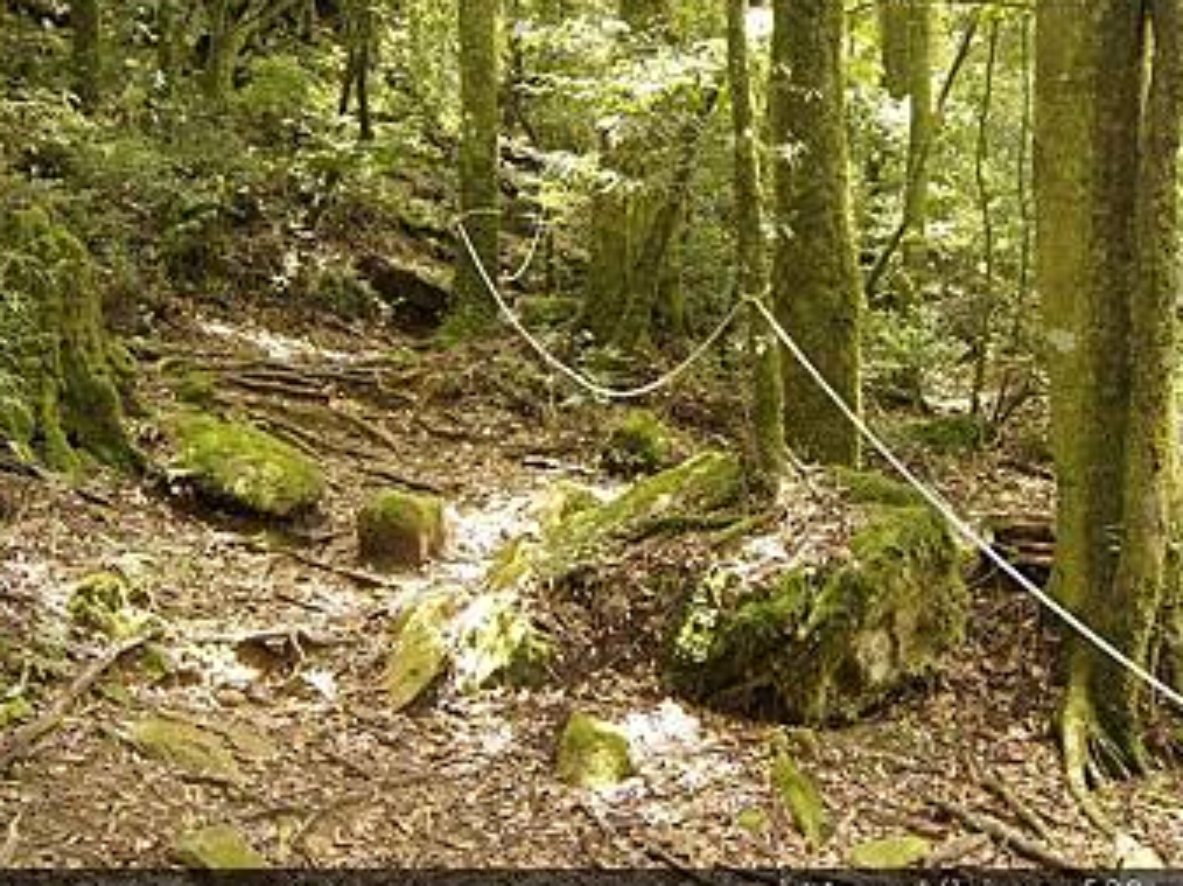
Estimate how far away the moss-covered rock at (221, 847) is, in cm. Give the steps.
Opposite edges: (174, 854), (264, 854)
Physical span ≈ 28.5 cm
Span in pixels = 264 - 174 = 90 px
Focal length ≈ 1340 px
Distance = focal length * physical span / span in pixels = 1340 * 28.5 / 90 = 424.3 cm
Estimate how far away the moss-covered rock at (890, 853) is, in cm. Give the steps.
Opposite edges: (848, 856), (933, 848)
Physical span ≈ 31.5 cm
Span in pixels = sqrt((933 - 848)^2 + (856 - 848)^2) = 85 px
Distance = focal length * physical span / span in pixels = 1340 * 31.5 / 85 = 496.6 cm
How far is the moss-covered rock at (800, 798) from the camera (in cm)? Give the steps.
Opposite edges: (774, 752), (825, 840)
Physical span ≈ 39.3 cm
Span in pixels = sqrt((825 - 774)^2 + (840 - 752)^2) = 102 px
Distance = focal length * physical span / span in pixels = 1340 * 39.3 / 102 = 516.3 cm
